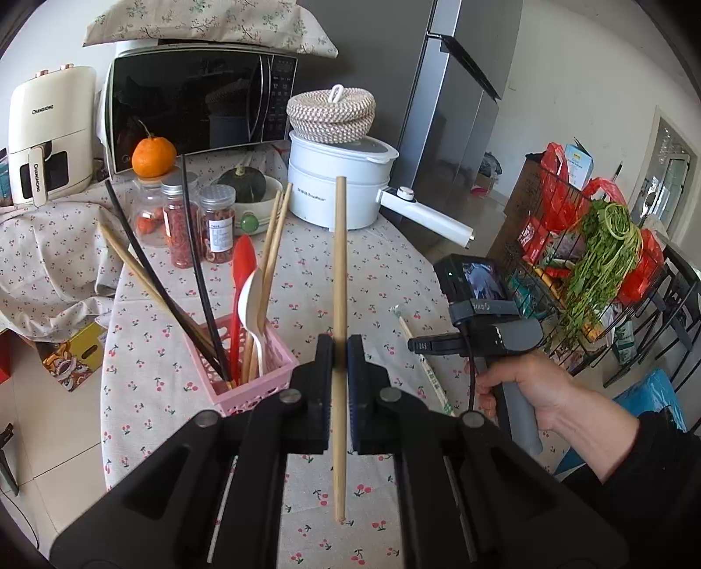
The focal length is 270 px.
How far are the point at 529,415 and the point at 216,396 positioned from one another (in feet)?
0.857

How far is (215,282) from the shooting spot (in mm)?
381

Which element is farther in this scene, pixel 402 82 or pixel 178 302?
pixel 402 82

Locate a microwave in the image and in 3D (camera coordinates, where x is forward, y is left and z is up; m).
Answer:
[197, 101], at (0.416, 0.292, 0.361)

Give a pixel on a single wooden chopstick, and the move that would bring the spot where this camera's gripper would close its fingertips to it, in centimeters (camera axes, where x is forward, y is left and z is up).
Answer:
(340, 272), offset (1.3, -0.1, 3.7)

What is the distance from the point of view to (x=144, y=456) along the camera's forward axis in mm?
170

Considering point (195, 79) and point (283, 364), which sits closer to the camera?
point (283, 364)

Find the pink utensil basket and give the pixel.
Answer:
(254,372)

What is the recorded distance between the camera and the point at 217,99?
448 millimetres

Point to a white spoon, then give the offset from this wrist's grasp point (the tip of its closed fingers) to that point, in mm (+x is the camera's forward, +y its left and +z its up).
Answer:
(253,298), offset (74, 67, 17)

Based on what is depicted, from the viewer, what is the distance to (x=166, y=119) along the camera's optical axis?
0.390m

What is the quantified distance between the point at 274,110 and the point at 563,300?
0.744 metres

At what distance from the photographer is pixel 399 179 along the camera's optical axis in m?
0.670

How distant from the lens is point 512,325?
0.192 metres

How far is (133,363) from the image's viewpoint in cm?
24.6

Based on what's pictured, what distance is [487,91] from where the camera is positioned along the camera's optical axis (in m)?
0.757

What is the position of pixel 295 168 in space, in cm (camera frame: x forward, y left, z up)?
(49.9, 8.4, 21.0)

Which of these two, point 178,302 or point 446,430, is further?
point 178,302

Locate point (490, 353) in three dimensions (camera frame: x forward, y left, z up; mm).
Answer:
(187, -123, -63)

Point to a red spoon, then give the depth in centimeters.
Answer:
(242,272), 20.3 centimeters

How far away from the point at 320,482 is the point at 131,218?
614 millimetres

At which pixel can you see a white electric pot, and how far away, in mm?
(314,179), 483 mm

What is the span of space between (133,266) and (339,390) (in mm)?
163
